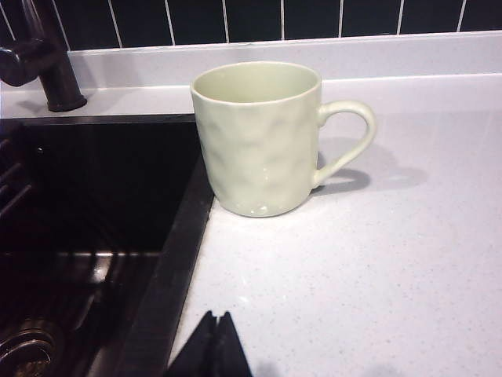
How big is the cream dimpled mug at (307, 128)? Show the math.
True size ≈ 12.1 cm
Endpoints: (201, 150), (373, 116)
Size in pixels = √((373 − 201)² + (150 − 116)²) = 175 px
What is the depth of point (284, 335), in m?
0.188
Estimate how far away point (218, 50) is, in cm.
49.6
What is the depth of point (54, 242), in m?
0.519
